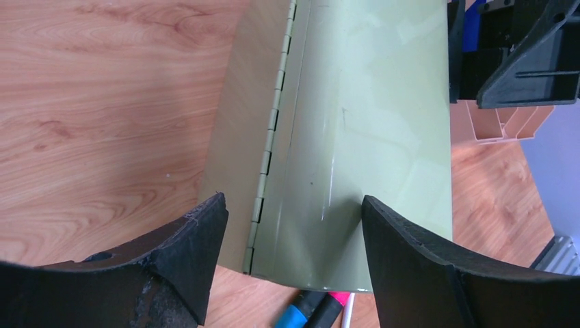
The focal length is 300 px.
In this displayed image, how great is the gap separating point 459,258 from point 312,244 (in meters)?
0.070

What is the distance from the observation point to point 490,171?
0.593 metres

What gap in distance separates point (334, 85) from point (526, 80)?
0.175 m

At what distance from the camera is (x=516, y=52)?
0.217 m

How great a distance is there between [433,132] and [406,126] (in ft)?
0.100

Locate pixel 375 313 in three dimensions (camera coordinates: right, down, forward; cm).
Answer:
(10.5, 19.3, 38.6)

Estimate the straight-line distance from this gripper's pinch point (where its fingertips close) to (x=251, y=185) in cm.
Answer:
2.6

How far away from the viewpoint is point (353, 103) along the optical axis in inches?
6.27

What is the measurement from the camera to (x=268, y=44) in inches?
7.50

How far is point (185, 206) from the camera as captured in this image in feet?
0.969

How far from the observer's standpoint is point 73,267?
61 mm

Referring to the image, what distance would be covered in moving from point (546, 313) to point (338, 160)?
10.7 centimetres

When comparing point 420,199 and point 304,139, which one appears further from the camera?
point 420,199

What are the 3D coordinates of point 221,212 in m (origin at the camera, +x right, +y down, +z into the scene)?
(-0.035, 0.022, 0.141)

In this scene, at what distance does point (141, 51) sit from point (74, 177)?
0.141 meters

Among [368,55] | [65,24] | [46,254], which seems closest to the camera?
[368,55]

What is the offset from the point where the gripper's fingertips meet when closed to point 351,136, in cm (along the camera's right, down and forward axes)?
(3.1, -3.3, 0.6)

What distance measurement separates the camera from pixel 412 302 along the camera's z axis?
0.086m

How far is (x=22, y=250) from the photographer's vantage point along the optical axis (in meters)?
0.230

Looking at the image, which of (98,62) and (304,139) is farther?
(98,62)

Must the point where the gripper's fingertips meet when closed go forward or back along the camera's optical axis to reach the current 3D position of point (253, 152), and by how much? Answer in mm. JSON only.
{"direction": "forward", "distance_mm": 21}

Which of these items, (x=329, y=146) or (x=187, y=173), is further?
(x=187, y=173)

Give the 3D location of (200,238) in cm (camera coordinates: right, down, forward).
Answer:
(-3.6, 2.7, 11.1)

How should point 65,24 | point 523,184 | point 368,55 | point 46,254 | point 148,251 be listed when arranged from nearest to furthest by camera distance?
1. point 148,251
2. point 368,55
3. point 46,254
4. point 65,24
5. point 523,184

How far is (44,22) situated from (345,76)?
0.286 meters

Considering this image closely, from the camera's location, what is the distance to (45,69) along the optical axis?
0.847 ft

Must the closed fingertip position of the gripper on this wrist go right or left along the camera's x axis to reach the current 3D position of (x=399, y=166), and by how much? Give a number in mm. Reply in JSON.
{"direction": "right", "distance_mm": 62}
